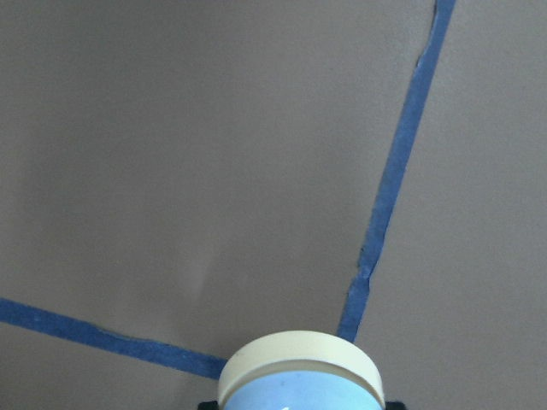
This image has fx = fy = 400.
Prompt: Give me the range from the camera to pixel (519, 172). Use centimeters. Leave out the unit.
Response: 19.5

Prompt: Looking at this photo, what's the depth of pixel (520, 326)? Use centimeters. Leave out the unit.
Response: 19.7

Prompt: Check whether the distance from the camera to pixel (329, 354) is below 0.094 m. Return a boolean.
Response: false

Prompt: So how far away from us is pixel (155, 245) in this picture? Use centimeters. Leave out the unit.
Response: 17.8

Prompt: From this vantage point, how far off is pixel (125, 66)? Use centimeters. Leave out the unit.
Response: 17.6

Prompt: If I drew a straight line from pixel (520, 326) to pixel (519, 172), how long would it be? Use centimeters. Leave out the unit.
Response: 7.7

